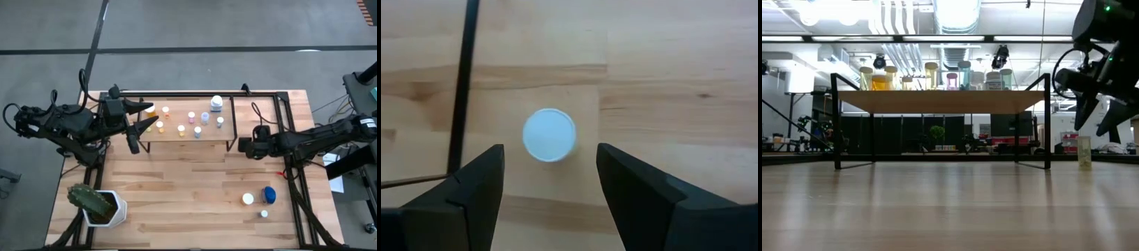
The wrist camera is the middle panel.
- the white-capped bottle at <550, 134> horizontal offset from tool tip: 0.3 cm left
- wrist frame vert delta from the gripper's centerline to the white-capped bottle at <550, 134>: 0.6 cm up
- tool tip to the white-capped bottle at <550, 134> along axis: 1.2 cm
